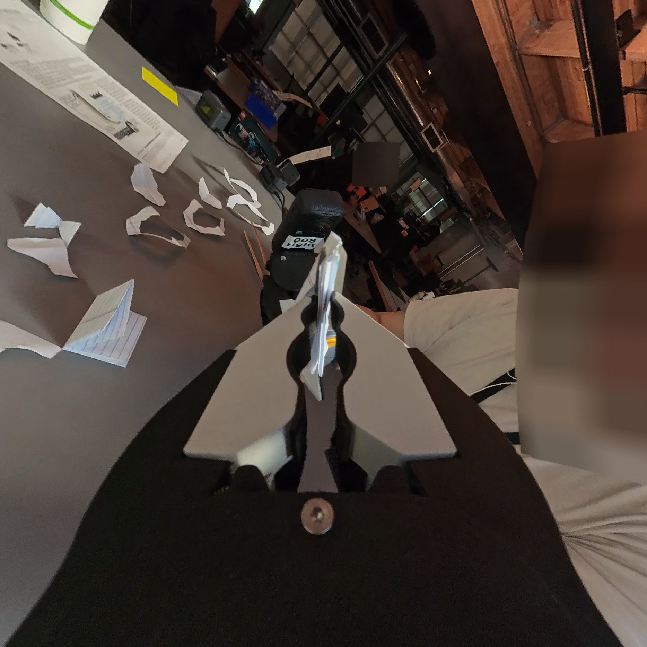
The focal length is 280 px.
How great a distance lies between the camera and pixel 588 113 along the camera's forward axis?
3.335 metres

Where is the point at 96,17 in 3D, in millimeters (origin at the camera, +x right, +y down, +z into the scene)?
(-404, -545, 497)

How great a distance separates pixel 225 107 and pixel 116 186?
20.72 inches

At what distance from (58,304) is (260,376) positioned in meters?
0.266

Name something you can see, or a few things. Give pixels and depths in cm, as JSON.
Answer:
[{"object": "printed sheet", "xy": [83, 86], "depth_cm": 44.6}, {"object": "folded lined sheet", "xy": [108, 327], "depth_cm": 24.0}, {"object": "grey table", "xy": [173, 312], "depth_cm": 32.8}, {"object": "white roll", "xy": [72, 10], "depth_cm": 47.0}, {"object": "yellow note", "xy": [159, 86], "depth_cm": 66.5}]

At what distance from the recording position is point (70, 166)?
0.340 m

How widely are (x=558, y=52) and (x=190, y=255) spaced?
14.016ft

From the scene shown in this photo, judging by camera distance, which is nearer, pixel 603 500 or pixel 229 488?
pixel 229 488

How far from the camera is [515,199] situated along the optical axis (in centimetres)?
458.2

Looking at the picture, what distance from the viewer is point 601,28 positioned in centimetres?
206.6

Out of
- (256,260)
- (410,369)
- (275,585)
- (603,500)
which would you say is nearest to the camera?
(275,585)

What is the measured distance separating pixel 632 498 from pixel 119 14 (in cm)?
386.4

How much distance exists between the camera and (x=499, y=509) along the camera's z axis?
5.4cm

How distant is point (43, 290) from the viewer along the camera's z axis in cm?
24.2

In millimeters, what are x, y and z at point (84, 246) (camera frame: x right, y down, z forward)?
(-250, -81, 294)

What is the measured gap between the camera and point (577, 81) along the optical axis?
318.3 cm

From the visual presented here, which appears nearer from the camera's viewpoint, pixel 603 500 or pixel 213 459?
pixel 213 459

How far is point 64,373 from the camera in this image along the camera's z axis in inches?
8.69
